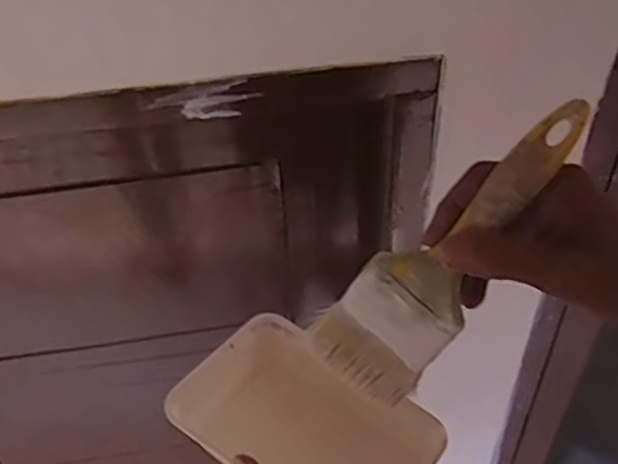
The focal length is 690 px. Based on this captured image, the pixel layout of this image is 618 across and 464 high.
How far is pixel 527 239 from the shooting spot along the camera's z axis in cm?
35.7

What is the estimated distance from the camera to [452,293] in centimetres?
36.8

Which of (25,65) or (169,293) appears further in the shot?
(169,293)

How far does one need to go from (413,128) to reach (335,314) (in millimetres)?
434

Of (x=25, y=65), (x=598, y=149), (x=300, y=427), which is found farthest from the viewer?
(x=598, y=149)

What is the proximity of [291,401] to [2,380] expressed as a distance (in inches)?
30.48

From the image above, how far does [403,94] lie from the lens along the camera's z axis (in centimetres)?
75.2

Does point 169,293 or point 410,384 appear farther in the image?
point 169,293

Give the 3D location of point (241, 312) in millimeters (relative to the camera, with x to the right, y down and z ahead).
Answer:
(-121, 146, 1243)

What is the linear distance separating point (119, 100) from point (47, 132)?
0.105m

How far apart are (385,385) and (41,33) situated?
0.572 m

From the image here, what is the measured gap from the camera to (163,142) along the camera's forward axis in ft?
2.489

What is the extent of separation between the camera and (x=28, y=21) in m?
0.737

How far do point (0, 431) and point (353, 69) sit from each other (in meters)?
0.905

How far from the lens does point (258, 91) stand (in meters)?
0.720

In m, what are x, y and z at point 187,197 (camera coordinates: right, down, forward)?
(-0.207, -0.058, 1.181)

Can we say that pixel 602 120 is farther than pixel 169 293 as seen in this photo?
No

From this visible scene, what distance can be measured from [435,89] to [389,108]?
0.055 meters

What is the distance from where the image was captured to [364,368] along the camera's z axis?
15.56 inches

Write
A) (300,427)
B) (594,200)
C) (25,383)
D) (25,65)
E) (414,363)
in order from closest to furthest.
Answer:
(594,200) < (414,363) < (300,427) < (25,65) < (25,383)

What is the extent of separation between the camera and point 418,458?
1.547 ft

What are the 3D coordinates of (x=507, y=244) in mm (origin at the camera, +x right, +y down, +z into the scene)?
(102, 6, 351)

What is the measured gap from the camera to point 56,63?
2.538 feet
